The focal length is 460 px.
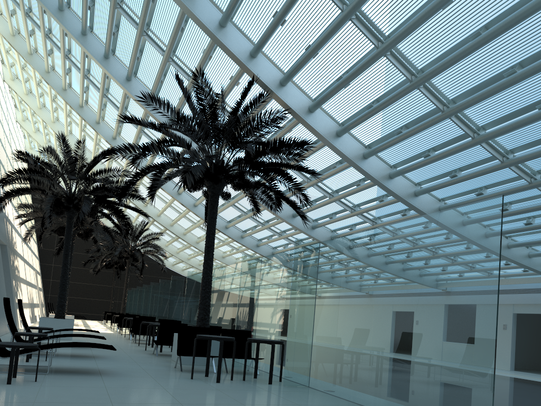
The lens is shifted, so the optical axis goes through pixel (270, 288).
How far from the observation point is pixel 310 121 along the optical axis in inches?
461

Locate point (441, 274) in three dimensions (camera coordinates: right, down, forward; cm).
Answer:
(206, -17, 555)

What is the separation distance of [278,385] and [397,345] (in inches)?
108

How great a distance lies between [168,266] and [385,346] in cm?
3577

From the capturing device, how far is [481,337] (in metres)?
4.92

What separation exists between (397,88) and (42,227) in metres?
12.7

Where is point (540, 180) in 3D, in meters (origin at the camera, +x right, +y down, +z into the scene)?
(6.10, -2.45, 10.41)

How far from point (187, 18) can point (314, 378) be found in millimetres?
9882

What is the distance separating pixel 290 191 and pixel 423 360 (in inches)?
460

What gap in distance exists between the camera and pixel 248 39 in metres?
11.3

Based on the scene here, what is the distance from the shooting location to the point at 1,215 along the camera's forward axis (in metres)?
17.3

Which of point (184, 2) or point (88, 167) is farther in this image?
point (88, 167)

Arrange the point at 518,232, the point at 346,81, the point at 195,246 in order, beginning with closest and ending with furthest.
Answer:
the point at 346,81 → the point at 518,232 → the point at 195,246

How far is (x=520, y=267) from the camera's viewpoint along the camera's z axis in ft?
52.5

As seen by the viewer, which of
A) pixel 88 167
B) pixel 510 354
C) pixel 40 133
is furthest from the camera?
pixel 40 133

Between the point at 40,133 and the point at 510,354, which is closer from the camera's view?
the point at 510,354

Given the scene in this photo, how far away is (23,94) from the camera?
83.7 ft

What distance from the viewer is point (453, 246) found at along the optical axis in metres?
5.43

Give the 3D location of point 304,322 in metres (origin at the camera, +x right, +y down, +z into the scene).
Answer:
(0.60, 0.60, 8.28)

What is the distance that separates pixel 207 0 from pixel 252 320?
7545mm

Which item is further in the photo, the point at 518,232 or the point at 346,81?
the point at 518,232

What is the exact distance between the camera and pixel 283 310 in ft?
31.5

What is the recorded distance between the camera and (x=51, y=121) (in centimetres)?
2603
